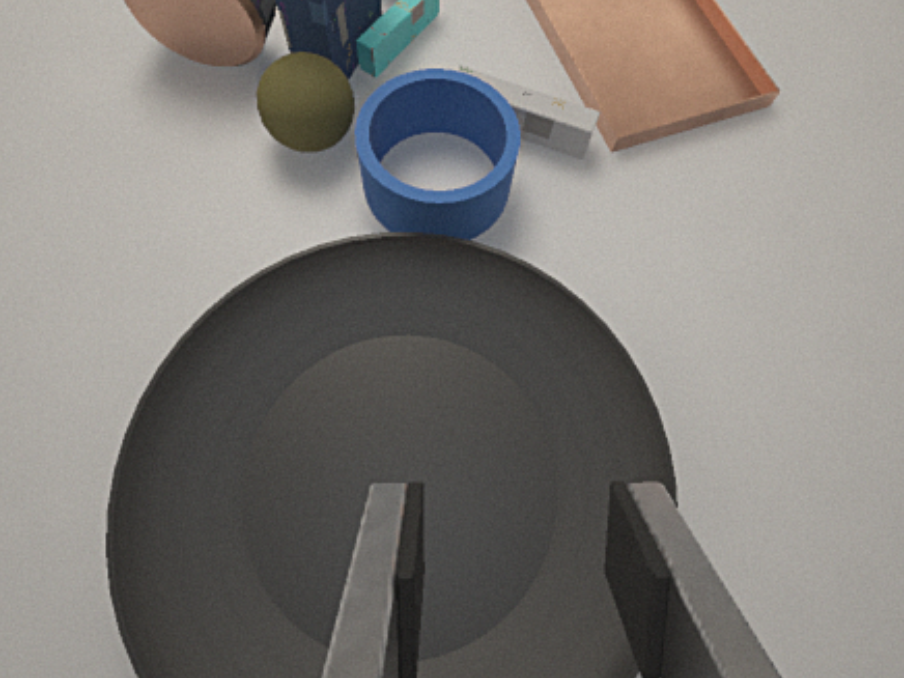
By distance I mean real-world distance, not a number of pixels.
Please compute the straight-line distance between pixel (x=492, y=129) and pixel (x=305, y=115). 11 cm
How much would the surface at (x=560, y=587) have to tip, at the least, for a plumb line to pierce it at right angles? 18°
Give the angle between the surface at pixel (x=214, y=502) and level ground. 18°
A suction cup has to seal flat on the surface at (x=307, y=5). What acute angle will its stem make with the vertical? 90°
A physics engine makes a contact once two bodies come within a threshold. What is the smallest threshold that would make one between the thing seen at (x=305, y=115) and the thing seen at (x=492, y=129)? 1 cm
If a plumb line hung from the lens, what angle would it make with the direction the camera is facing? 20°
